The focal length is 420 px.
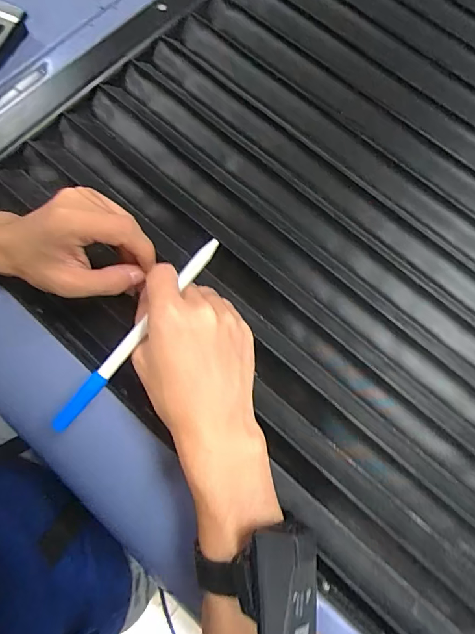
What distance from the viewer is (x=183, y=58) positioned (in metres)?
0.445

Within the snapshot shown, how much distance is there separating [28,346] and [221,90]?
0.319m

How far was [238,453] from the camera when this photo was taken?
0.877 ft

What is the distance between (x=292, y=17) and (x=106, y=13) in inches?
7.96

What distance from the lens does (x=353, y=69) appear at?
0.440 meters

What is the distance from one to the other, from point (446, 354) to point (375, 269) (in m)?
0.101

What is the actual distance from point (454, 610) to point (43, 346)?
386 millimetres

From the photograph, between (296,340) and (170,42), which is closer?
(296,340)

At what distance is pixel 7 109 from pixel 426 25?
44.8 cm

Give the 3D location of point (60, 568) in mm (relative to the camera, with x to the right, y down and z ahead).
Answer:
(-188, 267, 443)

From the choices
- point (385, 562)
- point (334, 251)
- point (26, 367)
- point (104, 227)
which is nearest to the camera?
point (104, 227)

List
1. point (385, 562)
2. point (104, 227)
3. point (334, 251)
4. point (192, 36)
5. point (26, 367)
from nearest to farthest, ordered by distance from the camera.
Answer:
point (104, 227), point (385, 562), point (26, 367), point (334, 251), point (192, 36)

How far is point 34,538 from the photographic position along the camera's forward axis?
0.452m

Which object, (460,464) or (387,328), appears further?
(387,328)

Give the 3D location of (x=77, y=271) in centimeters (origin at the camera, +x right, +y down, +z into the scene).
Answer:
(-11.8, -3.3, 30.6)

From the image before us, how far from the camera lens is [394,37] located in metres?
0.447

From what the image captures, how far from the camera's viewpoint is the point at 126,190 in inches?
15.56

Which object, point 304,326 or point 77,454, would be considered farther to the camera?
point 304,326

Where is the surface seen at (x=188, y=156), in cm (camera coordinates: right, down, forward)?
(-4.9, -15.9, 41.4)

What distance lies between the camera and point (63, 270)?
0.302 metres

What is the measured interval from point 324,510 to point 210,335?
187 millimetres

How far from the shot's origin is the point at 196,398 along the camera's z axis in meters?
0.264

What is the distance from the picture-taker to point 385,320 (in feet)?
1.286
